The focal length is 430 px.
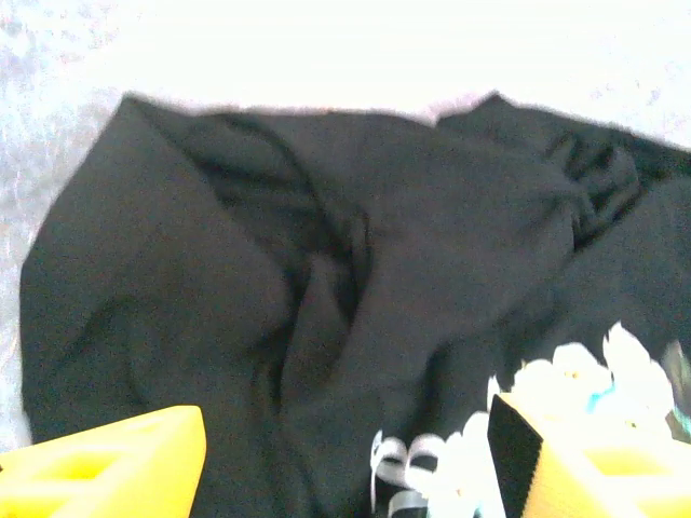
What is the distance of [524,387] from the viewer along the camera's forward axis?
0.762 ft

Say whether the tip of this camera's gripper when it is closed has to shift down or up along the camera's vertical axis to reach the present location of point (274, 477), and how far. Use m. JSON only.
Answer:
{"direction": "down", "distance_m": 0.061}

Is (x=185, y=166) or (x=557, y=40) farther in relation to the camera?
(x=557, y=40)

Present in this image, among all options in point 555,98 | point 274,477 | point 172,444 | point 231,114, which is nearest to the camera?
point 172,444

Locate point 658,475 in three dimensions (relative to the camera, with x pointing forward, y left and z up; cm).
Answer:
(6.0, -4.6, -3.1)

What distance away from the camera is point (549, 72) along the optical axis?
34.1 cm

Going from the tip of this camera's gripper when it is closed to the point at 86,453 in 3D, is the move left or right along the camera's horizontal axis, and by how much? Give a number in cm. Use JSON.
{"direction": "left", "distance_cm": 4.4}

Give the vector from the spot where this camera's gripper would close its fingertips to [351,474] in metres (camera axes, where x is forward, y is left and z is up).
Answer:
(0.096, -0.004, -0.062)

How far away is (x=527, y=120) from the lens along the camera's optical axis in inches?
11.06

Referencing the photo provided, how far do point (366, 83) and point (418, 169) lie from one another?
10.6 cm

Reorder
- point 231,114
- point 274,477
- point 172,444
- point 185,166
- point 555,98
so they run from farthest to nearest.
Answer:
point 555,98
point 231,114
point 185,166
point 274,477
point 172,444

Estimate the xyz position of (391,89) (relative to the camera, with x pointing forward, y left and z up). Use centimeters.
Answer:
(30.1, -3.6, 12.1)

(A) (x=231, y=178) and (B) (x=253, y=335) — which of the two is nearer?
(B) (x=253, y=335)

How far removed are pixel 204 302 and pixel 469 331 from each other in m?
0.125

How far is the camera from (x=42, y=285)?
0.196m

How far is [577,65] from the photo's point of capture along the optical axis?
351 millimetres

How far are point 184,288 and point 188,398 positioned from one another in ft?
0.166

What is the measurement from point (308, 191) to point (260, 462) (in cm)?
13.7

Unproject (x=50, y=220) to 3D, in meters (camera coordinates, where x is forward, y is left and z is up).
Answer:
(0.200, 0.138, 0.019)

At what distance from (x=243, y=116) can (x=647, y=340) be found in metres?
0.270

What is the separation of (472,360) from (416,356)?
5.1 centimetres

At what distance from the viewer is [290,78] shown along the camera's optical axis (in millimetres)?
284

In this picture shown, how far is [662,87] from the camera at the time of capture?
36.7 cm

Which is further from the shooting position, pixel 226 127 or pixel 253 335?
pixel 226 127

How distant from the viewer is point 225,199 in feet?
0.767

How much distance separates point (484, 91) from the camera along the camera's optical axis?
0.320 m

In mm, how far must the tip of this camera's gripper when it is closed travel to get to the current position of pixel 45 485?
55
